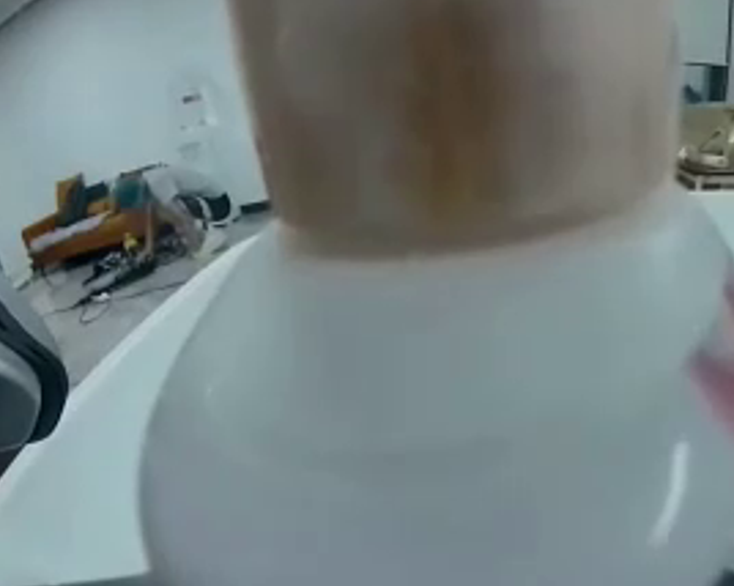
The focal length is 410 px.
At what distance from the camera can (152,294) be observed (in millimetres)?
2849

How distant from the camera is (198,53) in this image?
3639 mm

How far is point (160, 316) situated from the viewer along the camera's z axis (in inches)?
23.37

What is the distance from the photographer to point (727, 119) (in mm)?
1475

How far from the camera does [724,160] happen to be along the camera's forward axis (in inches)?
50.09

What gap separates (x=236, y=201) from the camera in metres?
4.02

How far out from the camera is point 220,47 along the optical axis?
11.785 feet

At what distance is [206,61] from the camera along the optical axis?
3.64 metres

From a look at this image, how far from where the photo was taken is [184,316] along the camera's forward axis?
62.7cm
